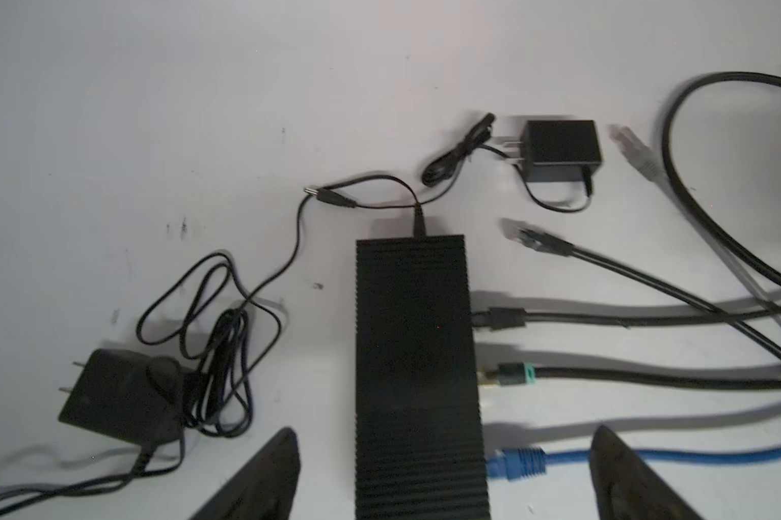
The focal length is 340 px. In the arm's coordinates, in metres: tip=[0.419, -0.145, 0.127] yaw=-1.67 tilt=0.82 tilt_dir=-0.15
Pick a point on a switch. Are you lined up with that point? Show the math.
Switch: pixel (414, 371)
Spot straight below the gripper: (427, 415)
Error right in the picture ~ -0.007 m
Error up in the picture ~ 0.020 m
Picture right, in the arm's axes = (cos(yaw), sin(yaw)) = (cos(-1.67), sin(-1.67)) = (-0.099, -0.995)
Picture up, in the arm's axes = (-sin(yaw), cos(yaw)) = (0.995, -0.099)
Move = error right * picture right + error up * picture up = -0.007 * (-0.099, -0.995) + 0.020 * (0.995, -0.099) = (0.021, 0.005) m
Goal = tip + move = (0.419, -0.145) + (0.021, 0.005) = (0.440, -0.140) m
Length of the move = sqrt(0.021**2 + 0.005**2) = 0.022 m
Lined up (within 0.02 m)? 0.022 >= 0.02, so no
